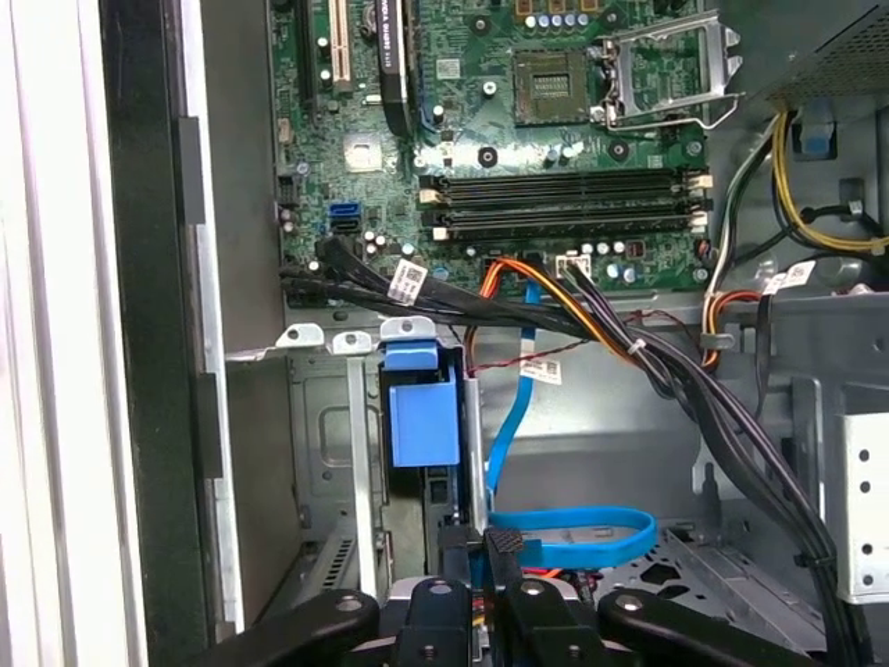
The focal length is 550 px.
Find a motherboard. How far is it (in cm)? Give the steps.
Location: (446, 138)
Endpoints: (277, 145), (706, 145)
Size in the image = 706 - 277 = 429 px
Physical size ≈ 24.6 cm
Depth = focal length * physical size / size in the image = 550 * 24.6 / 429 = 31.5 cm
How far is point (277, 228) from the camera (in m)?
0.305
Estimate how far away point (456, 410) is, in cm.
17.7
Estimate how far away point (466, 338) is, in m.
0.265
